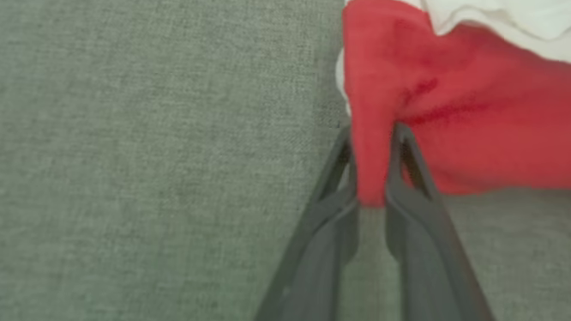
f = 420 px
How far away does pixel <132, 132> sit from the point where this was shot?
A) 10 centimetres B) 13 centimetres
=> B) 13 centimetres
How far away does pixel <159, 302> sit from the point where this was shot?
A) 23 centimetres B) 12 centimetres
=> B) 12 centimetres
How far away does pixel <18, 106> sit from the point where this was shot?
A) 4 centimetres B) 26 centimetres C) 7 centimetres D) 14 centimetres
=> D) 14 centimetres
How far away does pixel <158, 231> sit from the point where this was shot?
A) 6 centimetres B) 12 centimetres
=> B) 12 centimetres
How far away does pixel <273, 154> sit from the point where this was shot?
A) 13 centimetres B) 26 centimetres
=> A) 13 centimetres
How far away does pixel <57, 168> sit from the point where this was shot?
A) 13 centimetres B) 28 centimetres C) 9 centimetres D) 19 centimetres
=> A) 13 centimetres
